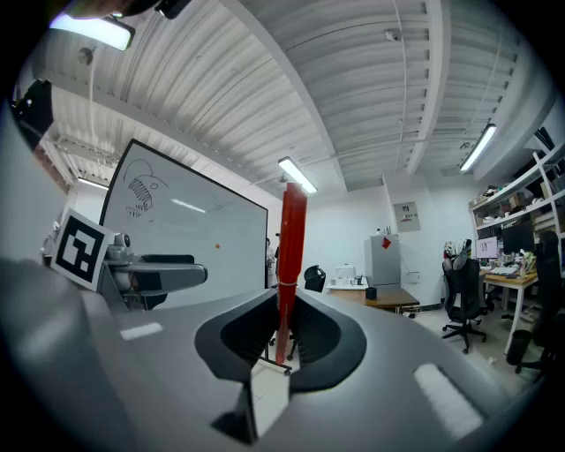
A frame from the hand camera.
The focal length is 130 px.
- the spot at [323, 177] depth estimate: 2.68 meters
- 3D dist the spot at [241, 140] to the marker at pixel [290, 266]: 2.17 meters
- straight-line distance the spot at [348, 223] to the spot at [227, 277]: 2.63 meters
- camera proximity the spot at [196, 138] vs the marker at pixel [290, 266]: the marker at pixel [290, 266]
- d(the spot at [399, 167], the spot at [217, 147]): 3.36 meters
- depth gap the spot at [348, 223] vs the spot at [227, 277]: 1.93 meters
